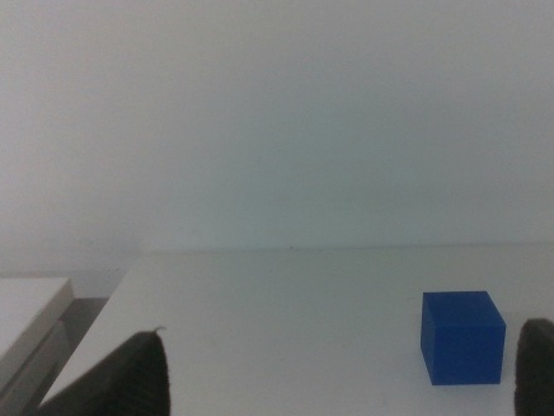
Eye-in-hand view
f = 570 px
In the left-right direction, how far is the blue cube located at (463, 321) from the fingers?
Right by 98 mm
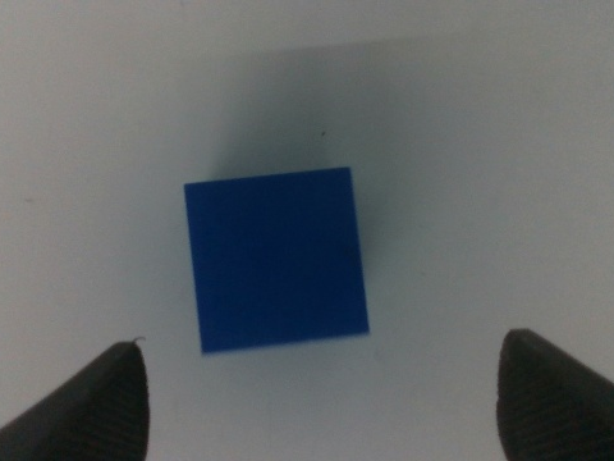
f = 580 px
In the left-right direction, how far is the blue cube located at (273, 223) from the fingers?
Left by 13 mm
